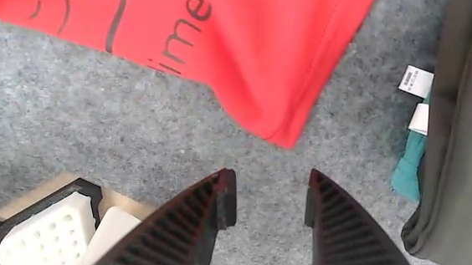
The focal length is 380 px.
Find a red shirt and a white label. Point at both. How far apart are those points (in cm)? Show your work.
Red shirt: at (248, 7), depth ≈ 18.5 cm
White label: at (417, 81), depth ≈ 19.9 cm
Difference across the image ≈ 9.5 cm
Depth difference = 19.9 - 18.5 = 1.4 cm
Straight-line distance = √(difference across the image² + depth difference²) = √(9.5² + 1.4²) = 9.6 cm
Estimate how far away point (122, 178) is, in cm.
21.8
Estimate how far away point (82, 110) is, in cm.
20.4
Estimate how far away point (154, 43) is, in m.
0.19
